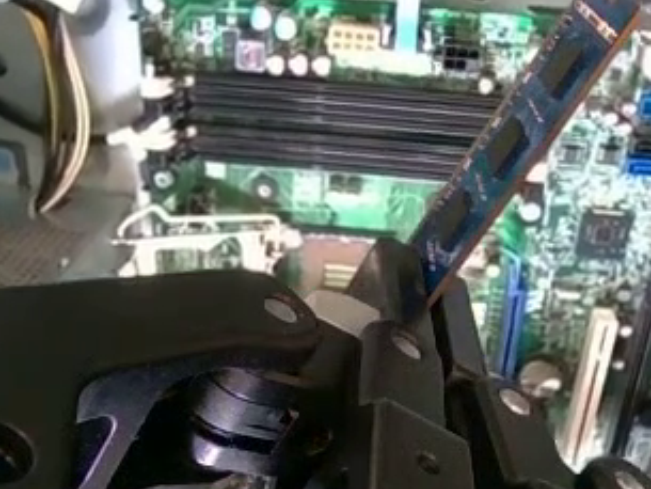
How far does pixel 274,415 lie from the point of view of this shot? Round it.
The camera is 11 cm from pixel 274,415.
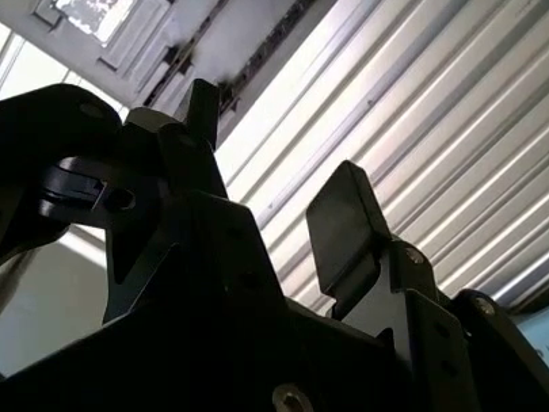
How far does pixel 267,180 lie from the point of view of this shot? Round it.
The camera is 36 cm from pixel 267,180.
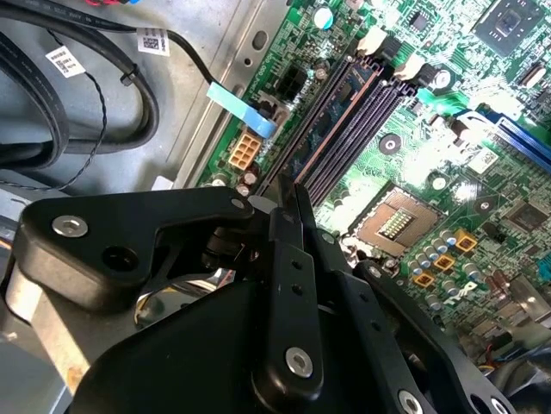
How far does pixel 526,182 lie from the point of view of this shot? Round it.
The camera is 20 cm from pixel 526,182.
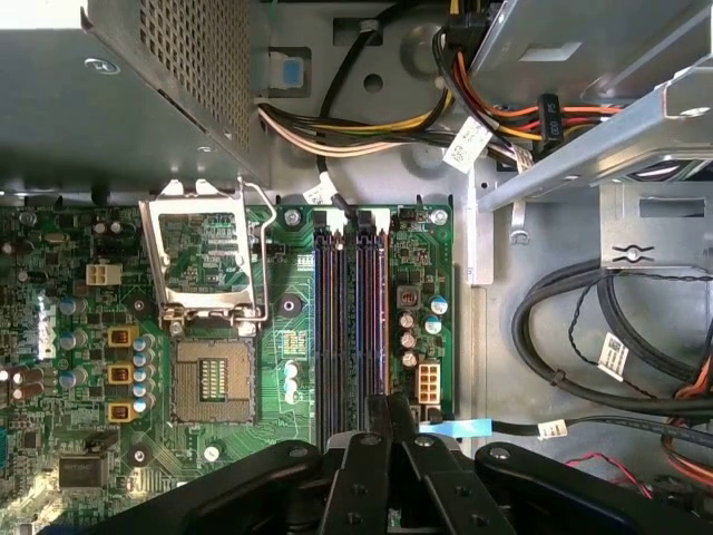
How far does pixel 259,441 lie from the point of view of this shot? Round it.
The camera is 22 cm from pixel 259,441.
